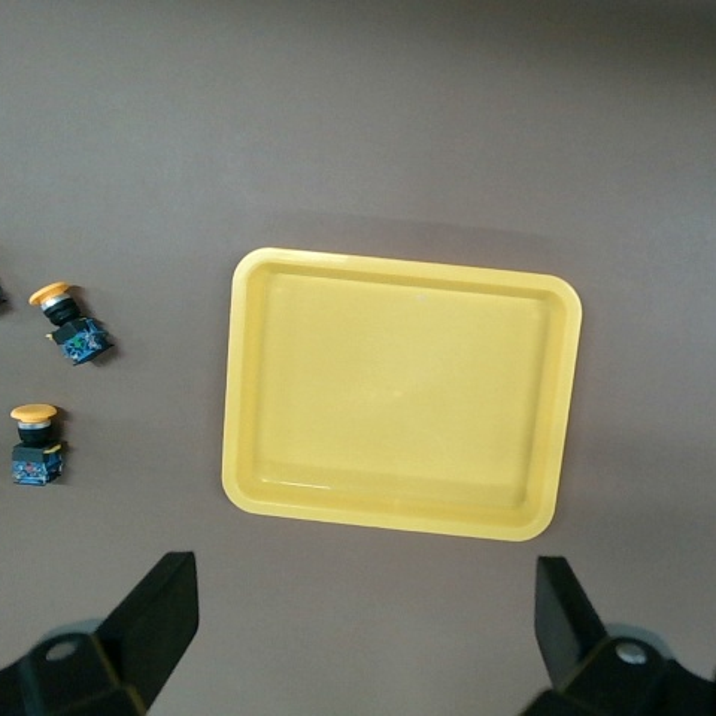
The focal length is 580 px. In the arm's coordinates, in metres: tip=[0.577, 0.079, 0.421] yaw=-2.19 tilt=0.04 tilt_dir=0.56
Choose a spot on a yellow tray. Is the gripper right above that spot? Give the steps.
Yellow tray: pixel (399, 396)
Going straight down, the gripper lands at: (413, 377)
Error right in the image ≈ -0.015 m
Error up in the image ≈ -0.018 m
Image right, in the arm's axes = (cos(yaw), sin(yaw)) = (cos(-2.19), sin(-2.19)) = (-0.580, -0.814)
Image up, in the arm's axes = (-sin(yaw), cos(yaw)) = (0.814, -0.580)
Move = error right × image right + error up × image up = -0.015 × (-0.580, -0.814) + (-0.018) × (0.814, -0.580) = (-0.006, 0.023) m
New position = tip + move = (0.577, 0.079) + (-0.006, 0.023) = (0.571, 0.102) m
Length of the move = √((-0.006)² + 0.023²) = 0.024 m
Lined up (within 0.02 m)? 0.024 ≥ 0.02, so no
